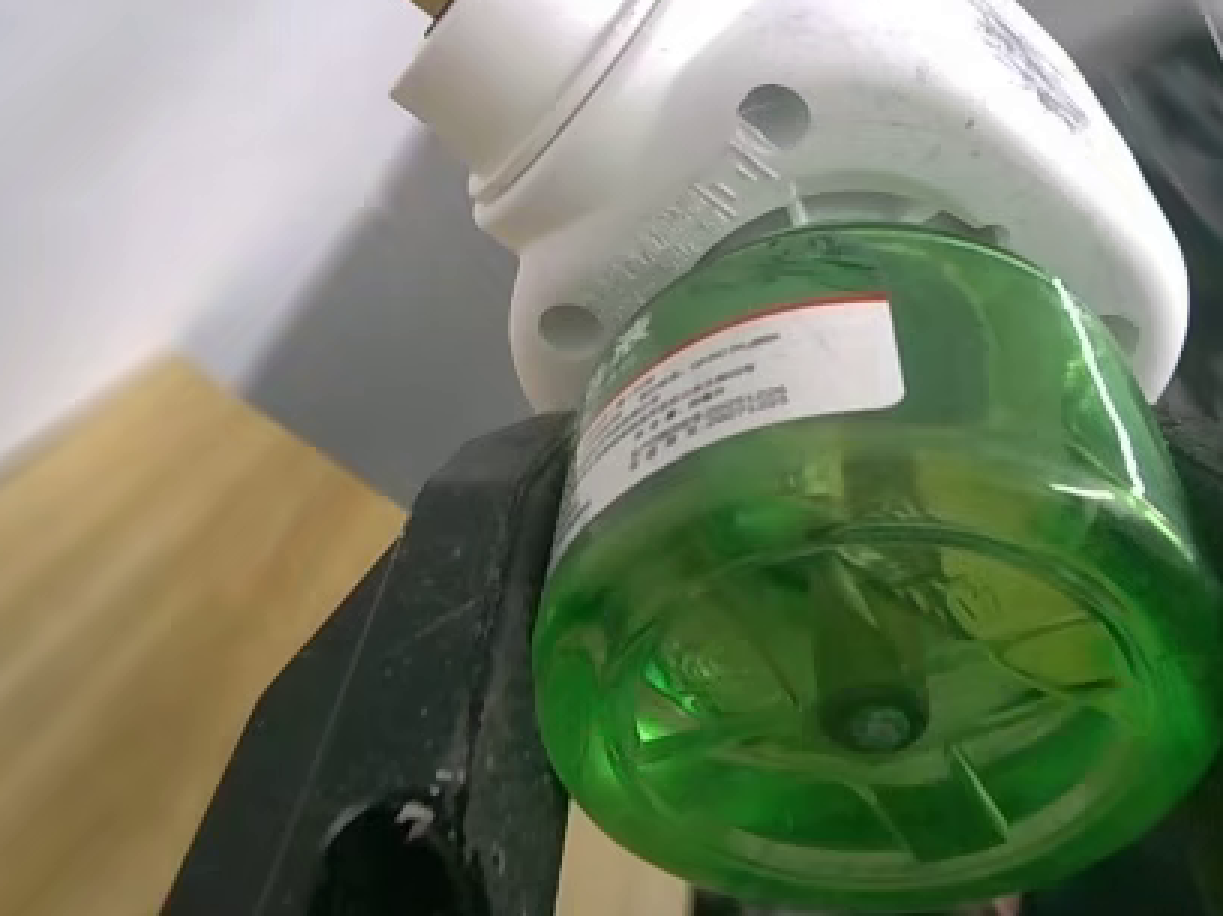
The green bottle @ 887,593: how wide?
3.8 cm.
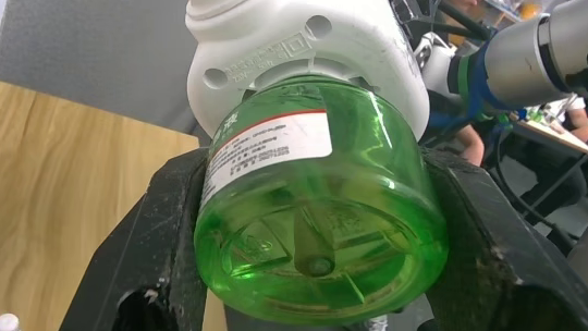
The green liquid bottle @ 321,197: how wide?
4.0 cm.
